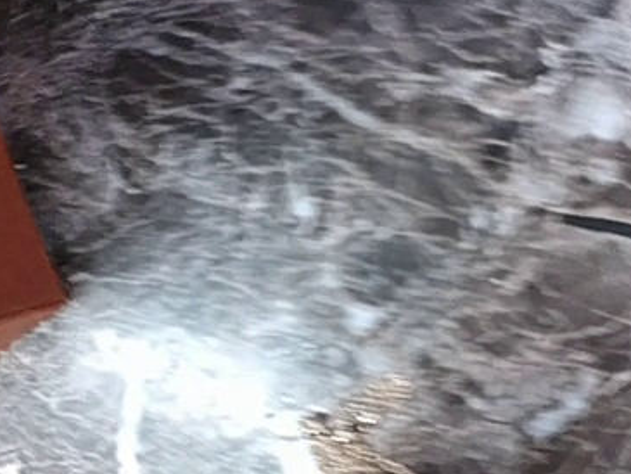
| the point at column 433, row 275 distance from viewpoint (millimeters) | 95 |
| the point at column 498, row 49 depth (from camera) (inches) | 3.5 |
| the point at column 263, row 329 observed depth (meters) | 0.104 |
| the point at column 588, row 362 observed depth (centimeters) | 8.9 |
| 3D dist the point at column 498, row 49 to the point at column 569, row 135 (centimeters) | 1.8 |
